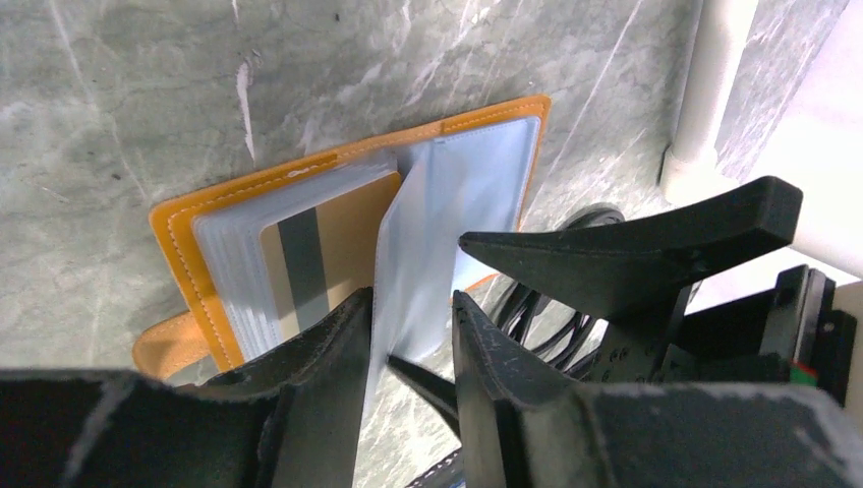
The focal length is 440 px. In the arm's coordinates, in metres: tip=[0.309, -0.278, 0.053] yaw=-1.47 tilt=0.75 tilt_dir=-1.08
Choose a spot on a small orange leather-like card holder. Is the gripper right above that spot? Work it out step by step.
Small orange leather-like card holder: pixel (175, 227)
Where the gripper would land: (384, 274)
Offset right in the image ≈ -0.056 m
Offset up in the image ≈ 0.034 m
Image right, in the arm's axes = (cos(yaw), sin(yaw)) = (cos(-1.47), sin(-1.47)) = (0.101, -0.995)
Image up, in the arm's axes = (-sin(yaw), cos(yaw)) = (0.995, 0.101)
Move = offset right × image right + offset up × image up = -0.056 × (0.101, -0.995) + 0.034 × (0.995, 0.101) = (0.028, 0.059) m
New position = tip + move = (0.309, -0.278) + (0.028, 0.059) = (0.337, -0.219) m
Distance to move = √(0.028² + 0.059²) = 0.065 m
Lined up (within 0.02 m)? 0.065 ≥ 0.02, so no
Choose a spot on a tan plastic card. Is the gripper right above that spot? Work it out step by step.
Tan plastic card: pixel (347, 234)
Where the gripper would land: (384, 274)
Offset right in the image ≈ -0.009 m
Offset up in the image ≈ 0.018 m
Image right, in the arm's axes = (cos(yaw), sin(yaw)) = (cos(-1.47), sin(-1.47)) = (0.101, -0.995)
Image up, in the arm's axes = (-sin(yaw), cos(yaw)) = (0.995, 0.101)
Move = offset right × image right + offset up × image up = -0.009 × (0.101, -0.995) + 0.018 × (0.995, 0.101) = (0.017, 0.011) m
New position = tip + move = (0.309, -0.278) + (0.017, 0.011) = (0.326, -0.267) m
Distance to move = √(0.017² + 0.011²) = 0.02025 m
Lined up (within 0.02 m)? 0.02025 ≥ 0.02, so no
